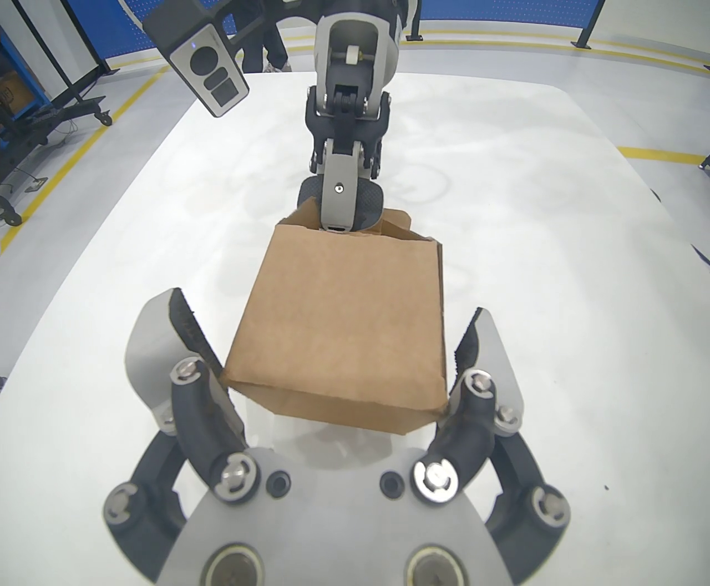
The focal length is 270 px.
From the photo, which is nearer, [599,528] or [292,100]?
[599,528]

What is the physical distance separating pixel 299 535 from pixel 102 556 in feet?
0.541

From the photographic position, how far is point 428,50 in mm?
2083

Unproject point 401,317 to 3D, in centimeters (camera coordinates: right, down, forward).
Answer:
(2.4, 0.8, 10.4)

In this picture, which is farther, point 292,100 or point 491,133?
point 292,100

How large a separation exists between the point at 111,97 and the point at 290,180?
9.968ft

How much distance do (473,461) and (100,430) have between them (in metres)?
0.210

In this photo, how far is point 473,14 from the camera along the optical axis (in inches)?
79.91

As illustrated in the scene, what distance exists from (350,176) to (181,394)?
0.471ft

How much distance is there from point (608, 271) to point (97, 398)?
1.323ft

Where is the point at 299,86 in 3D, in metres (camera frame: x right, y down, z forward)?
(-0.063, -0.333, 0.405)

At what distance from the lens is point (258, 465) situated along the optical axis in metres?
0.060

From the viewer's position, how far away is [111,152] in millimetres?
1555

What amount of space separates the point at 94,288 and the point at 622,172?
1.846ft

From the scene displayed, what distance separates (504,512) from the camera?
68mm

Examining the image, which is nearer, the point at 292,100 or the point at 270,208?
the point at 270,208

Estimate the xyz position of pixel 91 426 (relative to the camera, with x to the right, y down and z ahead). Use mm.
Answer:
(-158, 82, 158)

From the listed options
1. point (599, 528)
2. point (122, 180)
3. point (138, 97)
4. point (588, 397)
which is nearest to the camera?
point (599, 528)

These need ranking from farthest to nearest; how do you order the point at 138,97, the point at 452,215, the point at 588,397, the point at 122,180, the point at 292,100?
the point at 138,97 > the point at 122,180 > the point at 292,100 > the point at 452,215 > the point at 588,397

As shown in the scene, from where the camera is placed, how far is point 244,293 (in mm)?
208

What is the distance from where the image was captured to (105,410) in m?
0.163

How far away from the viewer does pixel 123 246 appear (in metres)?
0.241

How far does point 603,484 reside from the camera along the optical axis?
0.441 feet
